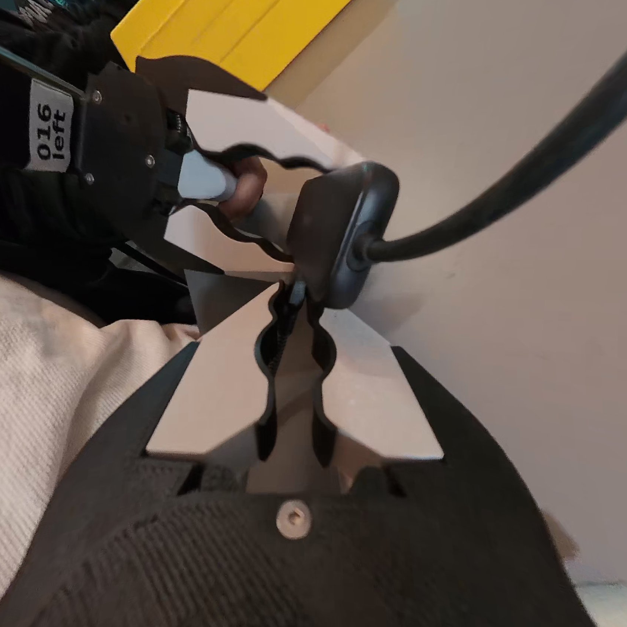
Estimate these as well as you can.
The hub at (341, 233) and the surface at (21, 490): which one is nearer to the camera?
The hub at (341, 233)
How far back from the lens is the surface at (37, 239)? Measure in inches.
Approximately 10.3 inches
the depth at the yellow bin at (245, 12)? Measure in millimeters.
Approximately 283 millimeters
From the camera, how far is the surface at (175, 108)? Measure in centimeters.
Approximately 14.5 centimeters
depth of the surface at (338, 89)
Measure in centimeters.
Approximately 28.1 centimeters
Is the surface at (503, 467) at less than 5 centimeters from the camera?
No
